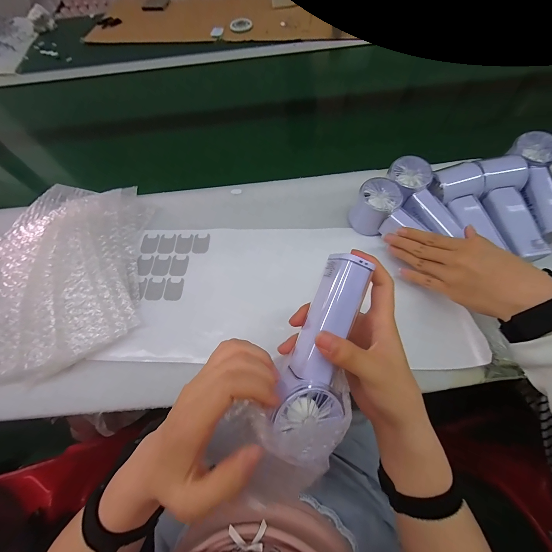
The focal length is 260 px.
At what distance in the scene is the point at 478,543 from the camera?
0.732ft

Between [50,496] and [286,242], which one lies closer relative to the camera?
[286,242]

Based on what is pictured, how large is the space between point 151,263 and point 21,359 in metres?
0.18

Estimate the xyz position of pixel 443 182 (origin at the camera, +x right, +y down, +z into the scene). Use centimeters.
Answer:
(22.5, -12.7, 35.4)

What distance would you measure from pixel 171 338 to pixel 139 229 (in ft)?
0.59

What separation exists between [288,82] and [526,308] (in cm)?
70.6

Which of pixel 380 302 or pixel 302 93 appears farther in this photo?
pixel 302 93

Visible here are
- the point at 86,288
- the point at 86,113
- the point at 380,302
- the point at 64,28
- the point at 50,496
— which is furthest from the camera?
the point at 64,28

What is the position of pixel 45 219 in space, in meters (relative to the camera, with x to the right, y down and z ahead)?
(-0.318, -0.078, 0.364)

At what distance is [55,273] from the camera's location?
1.075 feet

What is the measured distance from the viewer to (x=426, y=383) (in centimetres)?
30.1

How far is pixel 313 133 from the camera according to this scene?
530 mm

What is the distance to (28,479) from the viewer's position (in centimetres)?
45.4

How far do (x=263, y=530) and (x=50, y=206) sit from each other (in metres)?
0.55

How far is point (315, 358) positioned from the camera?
7.80 inches

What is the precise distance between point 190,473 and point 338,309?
5.56 inches

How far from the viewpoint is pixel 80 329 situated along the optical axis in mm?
316

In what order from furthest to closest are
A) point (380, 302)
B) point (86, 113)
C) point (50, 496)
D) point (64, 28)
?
point (64, 28)
point (86, 113)
point (50, 496)
point (380, 302)

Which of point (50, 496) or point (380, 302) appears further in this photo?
point (50, 496)

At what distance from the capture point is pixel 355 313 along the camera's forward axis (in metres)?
0.20

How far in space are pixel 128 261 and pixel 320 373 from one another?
31.2 cm

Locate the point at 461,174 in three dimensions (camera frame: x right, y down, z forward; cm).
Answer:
(25.0, -13.6, 35.5)

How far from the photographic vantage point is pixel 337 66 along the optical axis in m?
0.66
